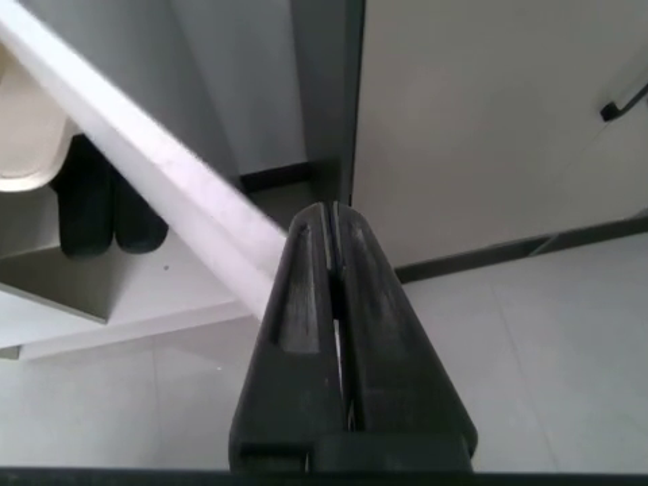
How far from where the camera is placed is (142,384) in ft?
3.11

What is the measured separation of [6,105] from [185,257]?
44.8cm

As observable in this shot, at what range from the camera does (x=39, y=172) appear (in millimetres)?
371

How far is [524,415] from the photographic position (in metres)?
0.92

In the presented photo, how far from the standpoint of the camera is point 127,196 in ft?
1.98

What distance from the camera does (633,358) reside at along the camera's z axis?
3.103 feet

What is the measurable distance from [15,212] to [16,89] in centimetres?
30.8

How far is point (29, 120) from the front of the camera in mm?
382

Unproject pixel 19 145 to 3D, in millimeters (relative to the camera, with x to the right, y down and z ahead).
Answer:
(-272, -88, 376)

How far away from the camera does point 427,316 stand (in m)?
0.98

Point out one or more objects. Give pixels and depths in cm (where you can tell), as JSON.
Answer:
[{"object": "black slippers", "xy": [104, 208], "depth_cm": 58.5}, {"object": "open door", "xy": [138, 149]}]

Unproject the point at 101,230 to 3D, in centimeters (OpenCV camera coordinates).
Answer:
(-30.3, -1.8, 58.2)

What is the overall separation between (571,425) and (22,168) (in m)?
1.02

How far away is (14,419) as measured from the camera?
2.972 ft
